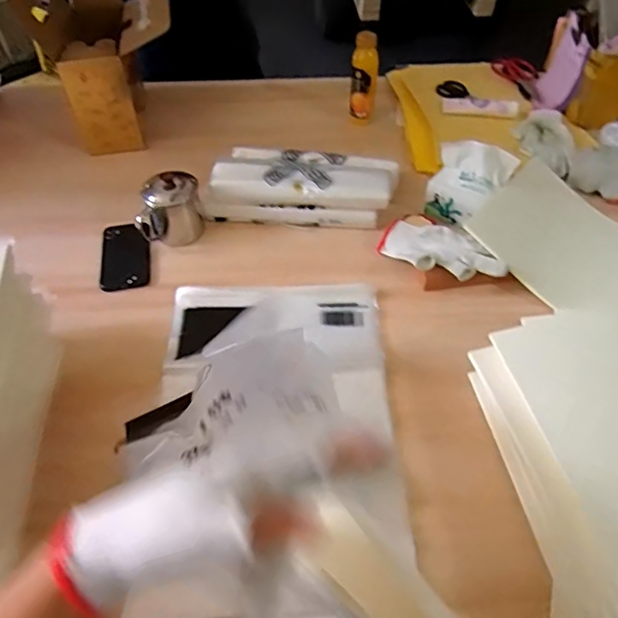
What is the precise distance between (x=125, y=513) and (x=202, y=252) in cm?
62.0

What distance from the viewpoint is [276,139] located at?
109.1cm

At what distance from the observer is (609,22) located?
0.960 meters

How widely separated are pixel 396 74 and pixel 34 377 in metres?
0.992

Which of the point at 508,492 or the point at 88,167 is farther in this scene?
the point at 88,167

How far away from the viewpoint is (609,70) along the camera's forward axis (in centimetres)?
97.8

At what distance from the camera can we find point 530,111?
3.426 ft

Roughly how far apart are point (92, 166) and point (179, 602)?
2.628 ft

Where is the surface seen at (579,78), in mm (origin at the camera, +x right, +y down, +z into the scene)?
(525, -449, 1025)

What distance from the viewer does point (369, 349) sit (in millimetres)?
728

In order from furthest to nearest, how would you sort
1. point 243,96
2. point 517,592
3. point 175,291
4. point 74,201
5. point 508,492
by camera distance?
point 243,96 > point 74,201 > point 175,291 > point 508,492 > point 517,592

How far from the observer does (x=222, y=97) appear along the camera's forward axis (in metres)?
1.097

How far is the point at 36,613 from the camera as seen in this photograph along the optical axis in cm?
26.5

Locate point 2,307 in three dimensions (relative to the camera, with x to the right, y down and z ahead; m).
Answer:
(-0.326, -0.001, 0.560)

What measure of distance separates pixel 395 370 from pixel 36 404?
442 mm

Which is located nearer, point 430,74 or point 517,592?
point 517,592

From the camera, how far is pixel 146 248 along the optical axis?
860 millimetres

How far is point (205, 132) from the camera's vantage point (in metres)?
1.084

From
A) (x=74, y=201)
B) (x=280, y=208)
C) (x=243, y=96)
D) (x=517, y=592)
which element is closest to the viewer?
(x=517, y=592)

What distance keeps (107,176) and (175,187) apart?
261 millimetres

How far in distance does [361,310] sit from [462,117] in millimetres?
520

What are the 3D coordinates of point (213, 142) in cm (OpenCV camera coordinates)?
(-19.6, -34.3, 108.4)

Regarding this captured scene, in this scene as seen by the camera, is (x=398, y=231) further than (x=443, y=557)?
Yes
